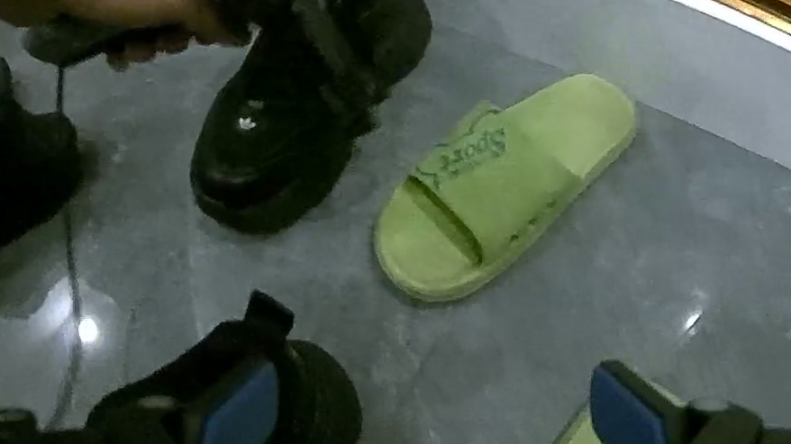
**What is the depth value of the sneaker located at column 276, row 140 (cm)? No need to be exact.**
Maybe 43 cm.

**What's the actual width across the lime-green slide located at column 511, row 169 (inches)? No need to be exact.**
4 in, roughly.

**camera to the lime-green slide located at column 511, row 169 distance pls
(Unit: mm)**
The depth is 441 mm.

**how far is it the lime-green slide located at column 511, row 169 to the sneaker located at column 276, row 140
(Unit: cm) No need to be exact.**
~15 cm

